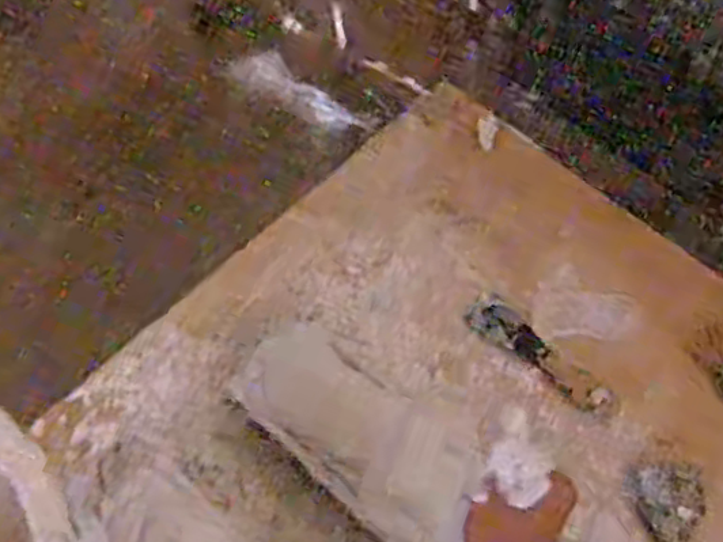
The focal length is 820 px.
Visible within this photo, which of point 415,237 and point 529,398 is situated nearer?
point 529,398

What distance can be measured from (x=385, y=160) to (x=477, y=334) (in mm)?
260

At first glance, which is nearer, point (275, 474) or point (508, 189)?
point (275, 474)

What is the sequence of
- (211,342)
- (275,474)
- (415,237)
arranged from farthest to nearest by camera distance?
1. (415,237)
2. (211,342)
3. (275,474)

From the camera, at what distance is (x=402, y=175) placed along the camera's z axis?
38.36 inches

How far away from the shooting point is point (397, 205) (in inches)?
37.68

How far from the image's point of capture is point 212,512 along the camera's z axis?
2.373 feet

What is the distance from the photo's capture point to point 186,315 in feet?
2.861

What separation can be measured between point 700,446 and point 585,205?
0.939 ft

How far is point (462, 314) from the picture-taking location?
86.4 cm

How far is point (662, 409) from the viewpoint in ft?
2.688

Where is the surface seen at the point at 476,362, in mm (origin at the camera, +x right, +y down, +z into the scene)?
(117, 92, 820)

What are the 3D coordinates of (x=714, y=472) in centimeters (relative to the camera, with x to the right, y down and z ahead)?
(34.1, 19.5, 75.9)

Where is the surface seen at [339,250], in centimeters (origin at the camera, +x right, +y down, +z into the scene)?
(-2.4, -2.2, 92.6)

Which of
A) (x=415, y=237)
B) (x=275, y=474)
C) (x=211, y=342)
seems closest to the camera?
(x=275, y=474)

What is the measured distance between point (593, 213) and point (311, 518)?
44.7 cm

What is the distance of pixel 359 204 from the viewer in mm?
959

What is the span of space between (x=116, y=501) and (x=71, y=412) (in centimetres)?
13.6

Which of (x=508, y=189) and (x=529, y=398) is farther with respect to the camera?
(x=508, y=189)

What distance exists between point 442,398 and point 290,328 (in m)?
0.176

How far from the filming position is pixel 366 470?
762 millimetres

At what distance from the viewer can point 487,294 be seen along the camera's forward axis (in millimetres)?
864

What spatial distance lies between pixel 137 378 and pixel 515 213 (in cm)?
44.0
